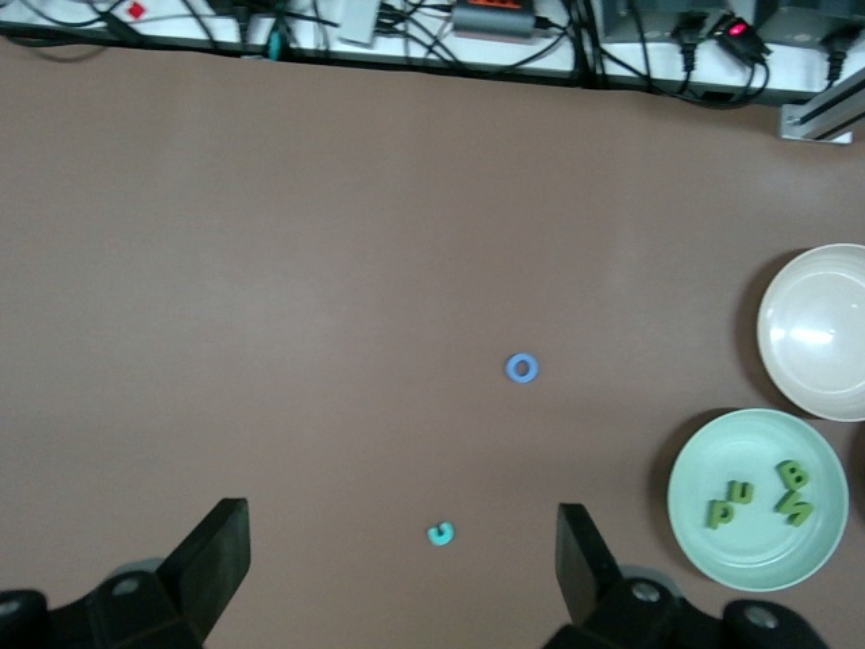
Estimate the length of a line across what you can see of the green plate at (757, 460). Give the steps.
Physical size ≈ 19.9 cm
Opposite edges: (758, 409), (758, 591)
Apparent size = 591 - 409 = 182 px
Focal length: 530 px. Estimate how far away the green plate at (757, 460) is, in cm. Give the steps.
Depth = focal length × physical size / apparent size = 530 × 19.9 / 182 = 58.0 cm
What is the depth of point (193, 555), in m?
0.118
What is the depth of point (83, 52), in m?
0.597
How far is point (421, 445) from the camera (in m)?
0.589
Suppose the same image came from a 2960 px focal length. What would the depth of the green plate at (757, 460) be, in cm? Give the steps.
Depth = focal length × physical size / apparent size = 2960 × 19.9 / 182 = 323.6 cm
